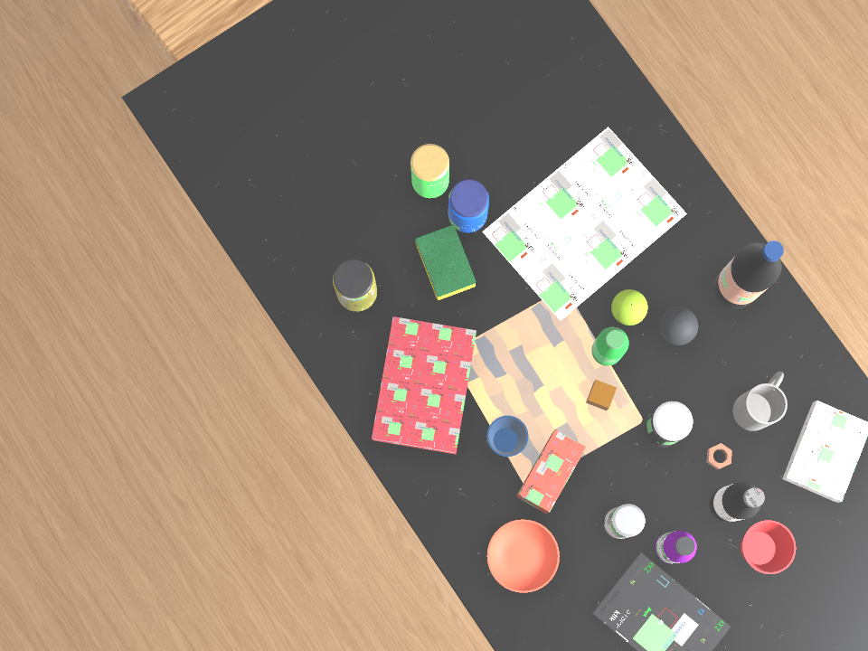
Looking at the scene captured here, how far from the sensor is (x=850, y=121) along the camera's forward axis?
336.1cm

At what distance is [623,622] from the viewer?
2495 mm

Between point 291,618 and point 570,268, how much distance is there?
107.5 cm

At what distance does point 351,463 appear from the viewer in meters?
3.23

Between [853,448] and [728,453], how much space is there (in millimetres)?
210

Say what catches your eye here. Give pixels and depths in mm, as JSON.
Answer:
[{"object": "sponge", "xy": [445, 262], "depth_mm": 2576}]

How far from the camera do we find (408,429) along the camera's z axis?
2.53 metres

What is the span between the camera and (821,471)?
8.257 feet

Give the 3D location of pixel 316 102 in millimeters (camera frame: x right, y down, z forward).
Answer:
(-212, -400, 2663)

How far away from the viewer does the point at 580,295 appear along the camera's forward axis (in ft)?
8.53

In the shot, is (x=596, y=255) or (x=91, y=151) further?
(x=91, y=151)

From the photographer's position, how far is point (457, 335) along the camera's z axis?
2.55 metres

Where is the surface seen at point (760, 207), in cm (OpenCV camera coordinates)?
(73.3, -26.5, 332.8)

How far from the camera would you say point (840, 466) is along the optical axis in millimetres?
2518

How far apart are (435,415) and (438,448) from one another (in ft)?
0.19

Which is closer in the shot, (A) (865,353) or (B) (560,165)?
(B) (560,165)

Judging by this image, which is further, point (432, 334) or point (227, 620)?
point (227, 620)

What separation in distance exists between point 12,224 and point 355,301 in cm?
117.6
